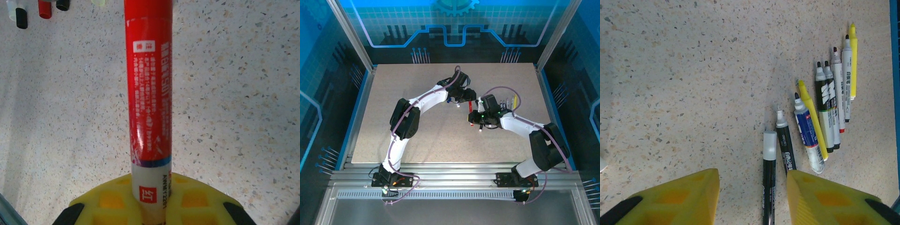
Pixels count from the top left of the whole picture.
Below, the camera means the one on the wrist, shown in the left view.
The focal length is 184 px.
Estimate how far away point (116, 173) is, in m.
0.206
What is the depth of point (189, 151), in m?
0.157
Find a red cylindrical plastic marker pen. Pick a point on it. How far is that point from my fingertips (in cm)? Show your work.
Where the fingertips would meet: at (153, 182), depth ≈ 9.3 cm
Red cylindrical plastic marker pen: at (147, 84), depth ≈ 5.5 cm
Forward = object depth − fingertip depth = 5.5 − 9.3 = -3.8 cm
Right of the fingertips ≈ -0.2 cm
Down from the fingertips ≈ -4.3 cm
Total distance = √(forward² + right² + down²) = √((-3.8)² + (-0.2)² + (-4.3)²) = 5.7 cm
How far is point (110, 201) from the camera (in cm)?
7.0
